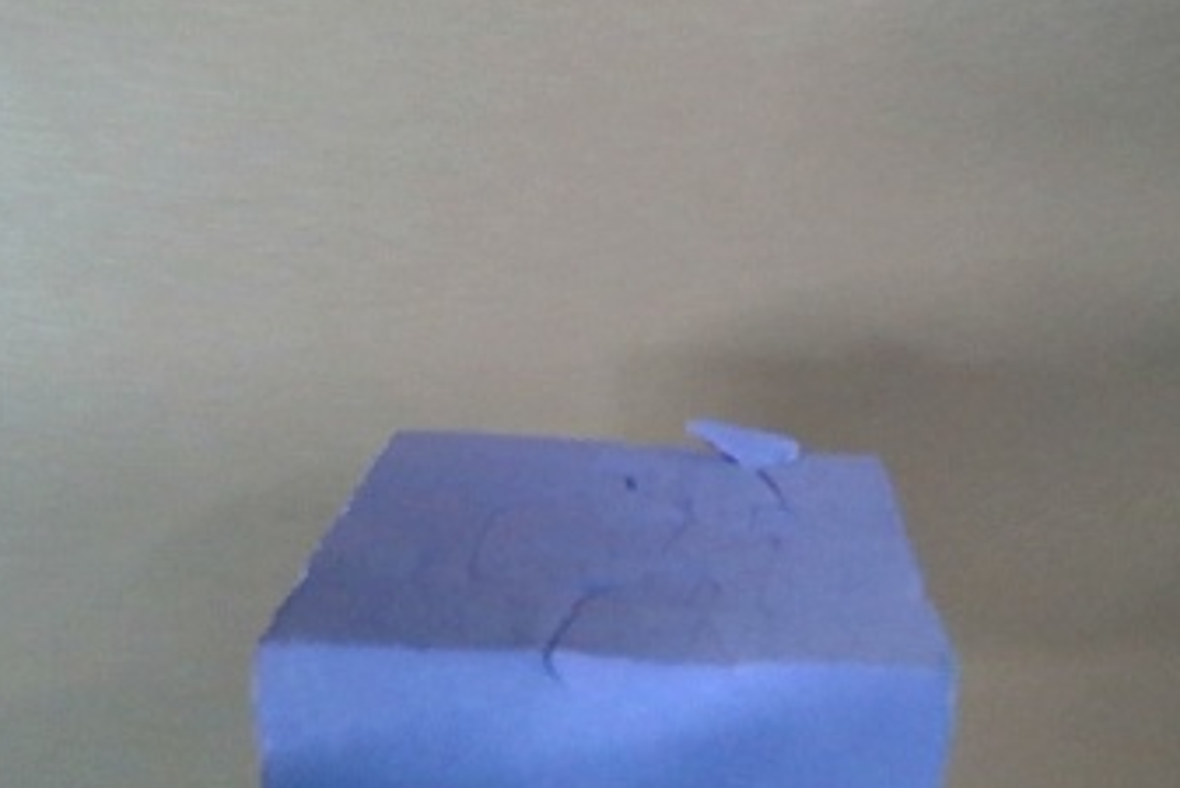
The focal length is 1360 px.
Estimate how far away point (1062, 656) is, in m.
0.24
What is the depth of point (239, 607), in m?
0.24
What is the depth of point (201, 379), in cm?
23.7
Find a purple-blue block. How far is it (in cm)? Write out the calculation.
Pixel: (600, 698)
Edges: (265, 752), (924, 605)
Size in the image = sqrt((924 - 265)**2 + (752 - 605)**2) = 675 px
True size ~ 6.3 cm
Depth = focal length * true size / size in the image = 1360 * 6.3 / 675 = 12.7 cm
